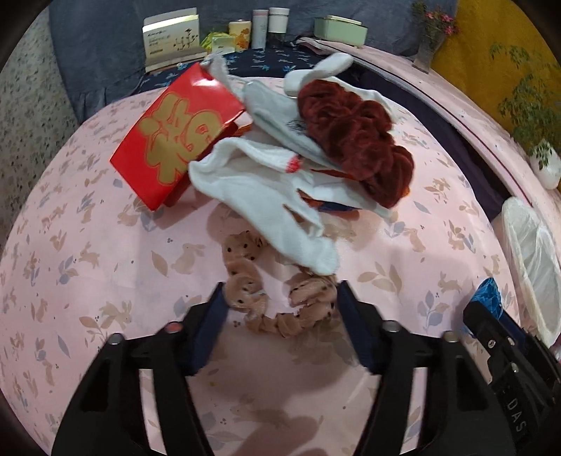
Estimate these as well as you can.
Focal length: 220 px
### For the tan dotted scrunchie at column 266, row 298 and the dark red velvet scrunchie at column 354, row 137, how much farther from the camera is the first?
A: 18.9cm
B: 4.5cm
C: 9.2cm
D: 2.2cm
D: 2.2cm

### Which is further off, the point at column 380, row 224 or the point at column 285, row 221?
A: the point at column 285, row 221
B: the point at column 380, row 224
B: the point at column 380, row 224

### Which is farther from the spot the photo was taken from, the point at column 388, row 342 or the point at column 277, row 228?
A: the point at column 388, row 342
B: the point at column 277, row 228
B: the point at column 277, row 228

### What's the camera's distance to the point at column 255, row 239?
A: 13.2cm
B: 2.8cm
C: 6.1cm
A: 13.2cm

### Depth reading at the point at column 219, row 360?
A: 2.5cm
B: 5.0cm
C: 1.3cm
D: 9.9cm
D: 9.9cm

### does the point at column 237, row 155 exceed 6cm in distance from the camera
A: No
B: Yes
B: Yes

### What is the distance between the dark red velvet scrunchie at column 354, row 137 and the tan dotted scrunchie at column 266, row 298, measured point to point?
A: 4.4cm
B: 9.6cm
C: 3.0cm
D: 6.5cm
B: 9.6cm

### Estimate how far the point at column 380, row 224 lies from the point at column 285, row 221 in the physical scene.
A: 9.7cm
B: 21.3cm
A: 9.7cm

